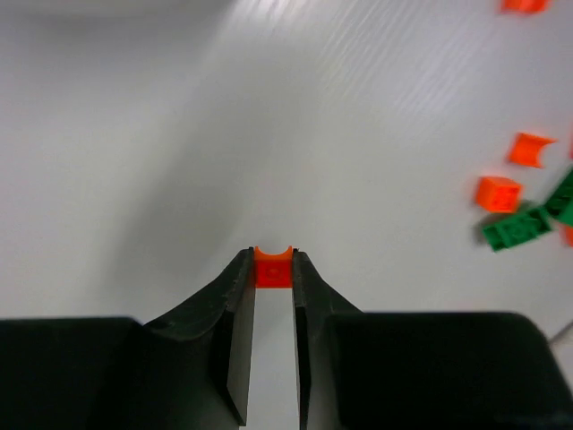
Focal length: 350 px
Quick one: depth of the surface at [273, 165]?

7.1in

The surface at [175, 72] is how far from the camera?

6.2in

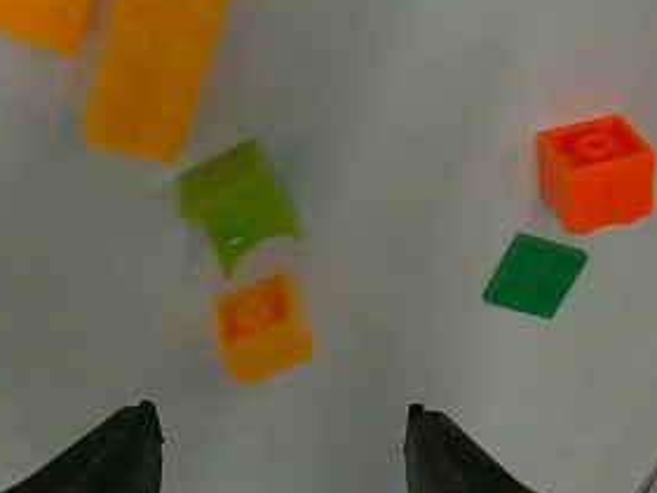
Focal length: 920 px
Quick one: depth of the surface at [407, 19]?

6.1in

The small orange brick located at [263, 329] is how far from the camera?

6.6in

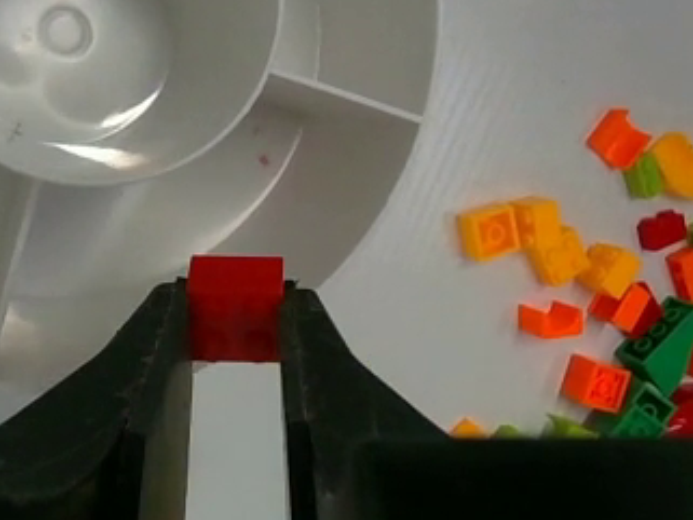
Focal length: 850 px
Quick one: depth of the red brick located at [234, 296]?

5.5in

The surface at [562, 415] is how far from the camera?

12.8in

